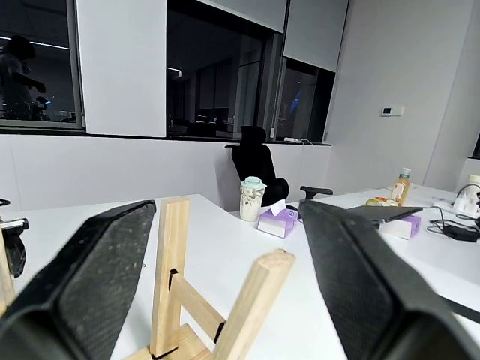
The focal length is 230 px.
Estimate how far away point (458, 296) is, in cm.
51.3
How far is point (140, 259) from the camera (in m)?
0.085
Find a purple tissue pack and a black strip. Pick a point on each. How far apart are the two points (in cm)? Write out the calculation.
Purple tissue pack: pixel (279, 225), depth ~ 72.4 cm
Black strip: pixel (470, 314), depth ~ 45.6 cm
Gap across the image ~ 37.2 cm
Depth gap = 72.4 - 45.6 = 26.8 cm
Straight-line distance = sqrt(gap across the image**2 + depth gap**2) = sqrt(37.2**2 + 26.8**2) = 45.8 cm
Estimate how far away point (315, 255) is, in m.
0.086
